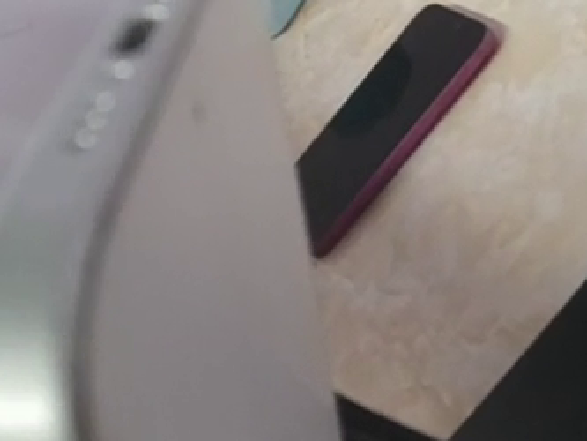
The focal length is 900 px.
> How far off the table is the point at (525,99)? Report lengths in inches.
0.0 in.
